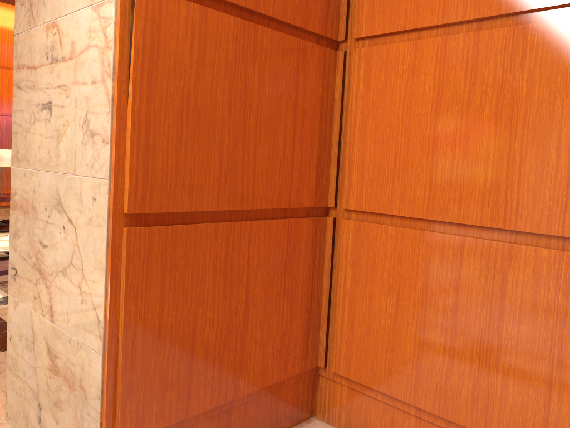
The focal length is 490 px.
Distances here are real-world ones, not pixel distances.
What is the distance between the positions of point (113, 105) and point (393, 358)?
1.56 metres

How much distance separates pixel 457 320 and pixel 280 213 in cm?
86

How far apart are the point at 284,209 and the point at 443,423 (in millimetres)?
1113

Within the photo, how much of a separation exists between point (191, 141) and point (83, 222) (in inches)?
19.0

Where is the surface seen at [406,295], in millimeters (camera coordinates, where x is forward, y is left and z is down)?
(2128, -522, 435)

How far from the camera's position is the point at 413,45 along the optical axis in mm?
2100

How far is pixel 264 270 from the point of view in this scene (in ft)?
7.01

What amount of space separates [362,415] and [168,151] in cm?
154

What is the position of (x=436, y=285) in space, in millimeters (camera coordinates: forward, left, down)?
(2032, -623, 374)

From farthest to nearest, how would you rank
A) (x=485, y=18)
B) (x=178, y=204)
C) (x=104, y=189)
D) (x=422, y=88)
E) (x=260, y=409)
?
(x=260, y=409) > (x=422, y=88) > (x=485, y=18) > (x=178, y=204) > (x=104, y=189)

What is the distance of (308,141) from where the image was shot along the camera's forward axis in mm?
2274

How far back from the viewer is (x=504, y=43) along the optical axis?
6.05 ft

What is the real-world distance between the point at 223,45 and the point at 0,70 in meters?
8.15

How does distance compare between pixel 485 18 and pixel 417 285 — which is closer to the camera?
pixel 485 18

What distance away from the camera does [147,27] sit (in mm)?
1639

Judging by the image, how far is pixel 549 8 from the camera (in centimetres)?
175

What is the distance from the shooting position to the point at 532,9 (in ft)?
5.84

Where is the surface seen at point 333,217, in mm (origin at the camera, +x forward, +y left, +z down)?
(2424, -239, 112)

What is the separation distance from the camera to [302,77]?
221 centimetres

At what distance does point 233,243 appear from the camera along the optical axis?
78.6 inches

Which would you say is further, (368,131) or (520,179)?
(368,131)

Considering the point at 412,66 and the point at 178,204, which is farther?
the point at 412,66

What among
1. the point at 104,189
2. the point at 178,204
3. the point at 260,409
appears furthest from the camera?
the point at 260,409
